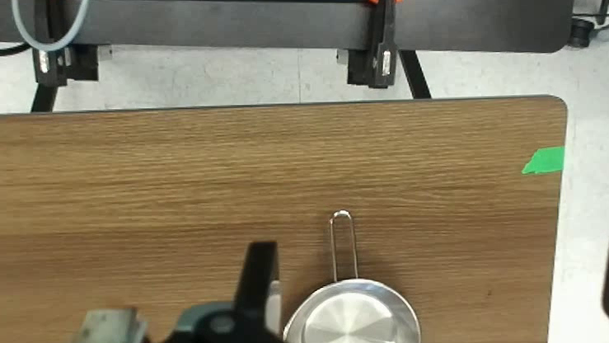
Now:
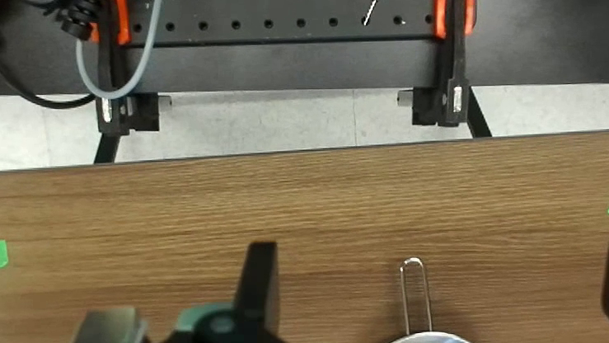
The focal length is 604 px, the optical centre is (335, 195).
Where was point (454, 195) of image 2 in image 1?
[383, 153]
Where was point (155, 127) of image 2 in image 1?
[94, 76]
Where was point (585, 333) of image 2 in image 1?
[497, 281]
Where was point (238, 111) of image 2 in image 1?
[182, 59]
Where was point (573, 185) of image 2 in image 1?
[492, 146]
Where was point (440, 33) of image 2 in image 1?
out of view
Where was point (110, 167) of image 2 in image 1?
[48, 116]
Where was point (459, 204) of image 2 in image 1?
[387, 162]
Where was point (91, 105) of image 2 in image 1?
[27, 54]
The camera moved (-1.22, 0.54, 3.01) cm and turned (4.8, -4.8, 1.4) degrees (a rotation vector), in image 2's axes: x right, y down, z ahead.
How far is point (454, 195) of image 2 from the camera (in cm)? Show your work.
Same point in image 1: (383, 153)
Lens distortion: small
Corrected for the turn = (383, 153) rotated by (-4.8, 4.8, -1.4) degrees = (434, 202)
Shift in x = 434 − 454 = -20 px
Pixels from centre = 434 − 335 = 99 px
Depth = (focal length × move right − pixels from centre × move ahead) / shift = (604 × (-1.22) − 99 × 3.01) / (-20) = (-736.88 − 297.99) / (-20) = -1034.87 / (-20) = 51.7 cm
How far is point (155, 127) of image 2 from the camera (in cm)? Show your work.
Same point in image 1: (94, 76)
Lens distortion: small
Corrected for the turn = (94, 76) rotated by (-4.8, 4.8, -1.4) degrees = (151, 136)
Shift in y = 136 − 127 = 9 px, too small to triangulate
Depth ≈ 55.9 cm
